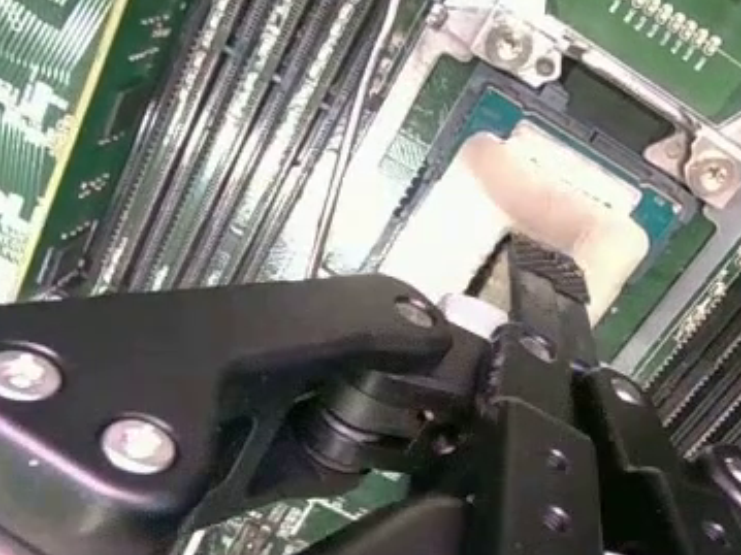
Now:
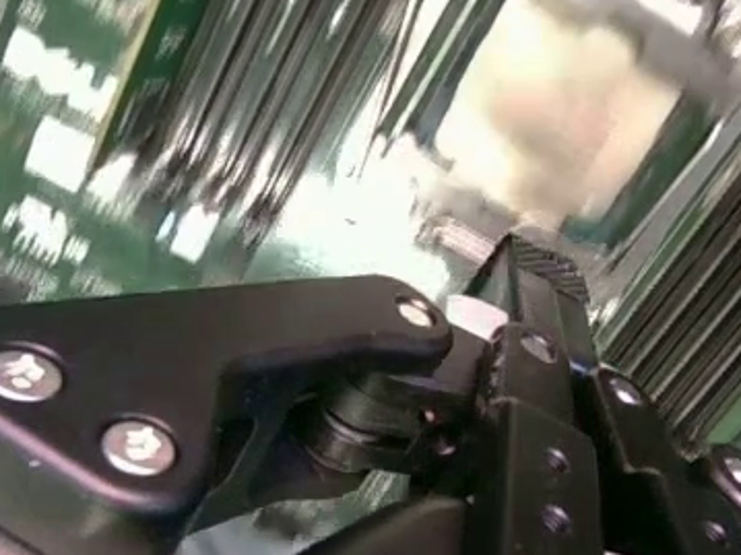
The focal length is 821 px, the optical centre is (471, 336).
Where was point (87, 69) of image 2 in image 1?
[16, 198]
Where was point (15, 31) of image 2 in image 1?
out of view
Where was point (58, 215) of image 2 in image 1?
out of view
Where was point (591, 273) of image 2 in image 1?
hidden
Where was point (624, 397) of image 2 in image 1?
on the gripper
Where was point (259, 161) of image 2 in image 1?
hidden
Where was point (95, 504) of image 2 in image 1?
on the gripper
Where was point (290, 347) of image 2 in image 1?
on the gripper
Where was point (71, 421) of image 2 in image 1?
on the gripper
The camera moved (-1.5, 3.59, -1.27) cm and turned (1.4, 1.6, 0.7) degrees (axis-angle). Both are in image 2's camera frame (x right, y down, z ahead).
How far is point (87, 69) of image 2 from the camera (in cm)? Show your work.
Same point in image 1: (16, 198)
Lens distortion: small
Without the rotation = (16, 198) rotated by (-1.4, -1.6, -0.7) degrees = (-14, 222)
Disparity in y = 222 - 69 = 153 px
Pixels from centre = 222 - 336 = -114 px
Depth = (focal length · move down - pixels from centre · move ahead) / disparity = (821 · 3.59 - (-114) · (-1.27)) / 153 = (2947.39 - 144.78) / 153 = 2802.61 / 153 = 18.3 cm
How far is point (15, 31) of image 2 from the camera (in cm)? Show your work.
Same point in image 1: out of view, so can't triangulate
Depth ≈ 18.1 cm
